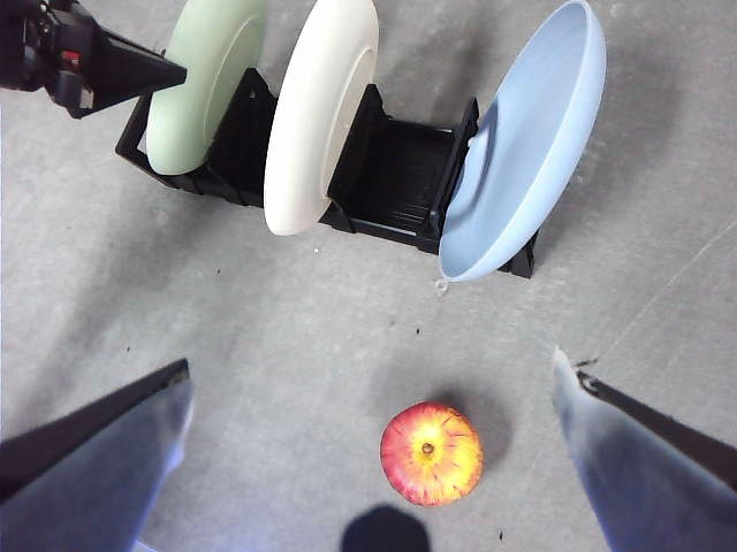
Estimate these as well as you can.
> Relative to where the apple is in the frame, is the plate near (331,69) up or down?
Up
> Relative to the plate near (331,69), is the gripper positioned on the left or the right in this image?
Right
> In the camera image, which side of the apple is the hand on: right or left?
Left
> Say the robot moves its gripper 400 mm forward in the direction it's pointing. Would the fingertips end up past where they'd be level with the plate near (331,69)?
Yep
